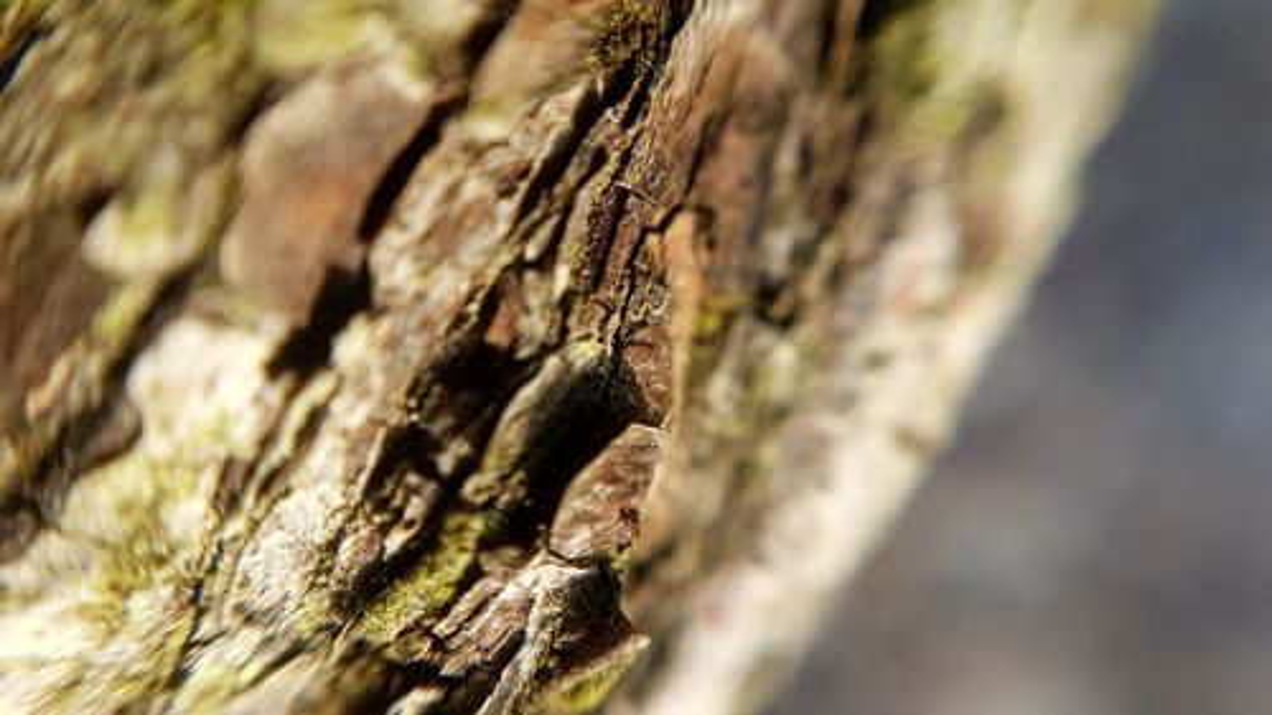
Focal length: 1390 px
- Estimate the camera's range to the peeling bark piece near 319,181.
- The depth is 10.3 centimeters.
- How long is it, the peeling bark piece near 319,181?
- 2.0 centimeters, roughly.
